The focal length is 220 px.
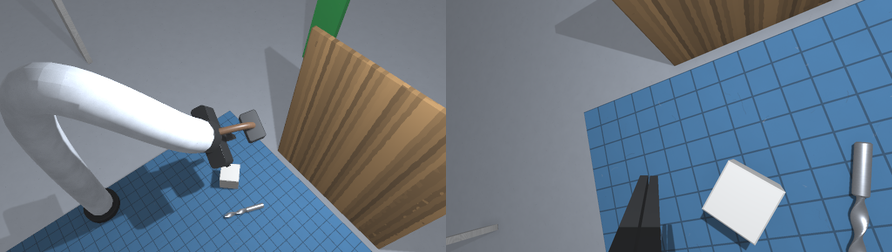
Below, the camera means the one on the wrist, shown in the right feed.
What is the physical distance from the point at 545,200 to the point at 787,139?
1.350 metres

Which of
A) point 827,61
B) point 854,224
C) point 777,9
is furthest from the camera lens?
point 777,9

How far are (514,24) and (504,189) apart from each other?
1.116 m

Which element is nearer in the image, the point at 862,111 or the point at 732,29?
the point at 862,111

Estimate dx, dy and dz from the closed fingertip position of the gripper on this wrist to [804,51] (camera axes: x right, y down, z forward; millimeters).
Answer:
(151, -107, 119)

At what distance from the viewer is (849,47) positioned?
21.3 centimetres

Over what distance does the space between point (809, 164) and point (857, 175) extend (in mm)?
36

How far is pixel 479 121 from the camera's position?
5.052 ft

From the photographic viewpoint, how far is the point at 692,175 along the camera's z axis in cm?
25.6

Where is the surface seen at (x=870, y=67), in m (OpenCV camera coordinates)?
(0.189, -0.055, 0.205)

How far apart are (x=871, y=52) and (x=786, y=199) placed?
0.531 ft

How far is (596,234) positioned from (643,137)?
999 millimetres

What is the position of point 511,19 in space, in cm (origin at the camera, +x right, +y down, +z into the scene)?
(-110.1, -74.7, 153.2)

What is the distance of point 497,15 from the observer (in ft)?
5.268

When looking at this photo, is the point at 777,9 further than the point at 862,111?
Yes

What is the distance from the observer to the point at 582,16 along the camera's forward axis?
4.192 feet

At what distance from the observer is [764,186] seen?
18.1cm

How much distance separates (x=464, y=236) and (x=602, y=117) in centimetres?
147.4

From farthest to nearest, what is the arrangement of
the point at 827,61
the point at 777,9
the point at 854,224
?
1. the point at 777,9
2. the point at 827,61
3. the point at 854,224

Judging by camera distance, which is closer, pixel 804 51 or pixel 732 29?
pixel 804 51

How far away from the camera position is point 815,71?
22.2 centimetres

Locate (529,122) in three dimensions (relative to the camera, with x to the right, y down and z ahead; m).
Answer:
(-0.861, -0.021, 1.346)

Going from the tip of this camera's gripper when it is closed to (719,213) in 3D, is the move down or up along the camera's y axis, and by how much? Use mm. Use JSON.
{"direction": "down", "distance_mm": 48}

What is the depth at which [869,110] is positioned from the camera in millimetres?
202

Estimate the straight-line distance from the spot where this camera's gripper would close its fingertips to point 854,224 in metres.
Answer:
0.200

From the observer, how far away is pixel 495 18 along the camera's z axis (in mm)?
1611
